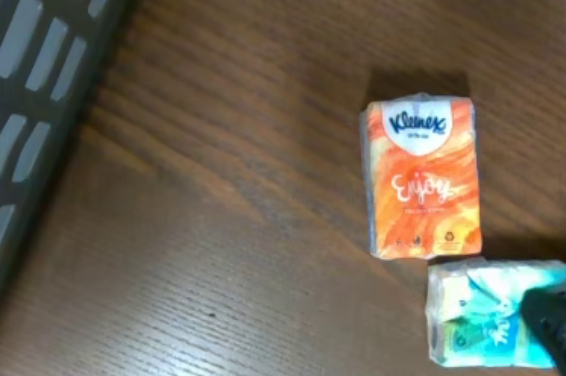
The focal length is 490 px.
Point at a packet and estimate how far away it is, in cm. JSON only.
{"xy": [480, 335], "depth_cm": 23.7}
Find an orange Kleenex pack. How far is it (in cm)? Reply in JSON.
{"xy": [419, 126], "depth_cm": 22.9}
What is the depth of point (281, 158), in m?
0.253
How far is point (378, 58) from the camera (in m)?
0.252
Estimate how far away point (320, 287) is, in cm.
26.1
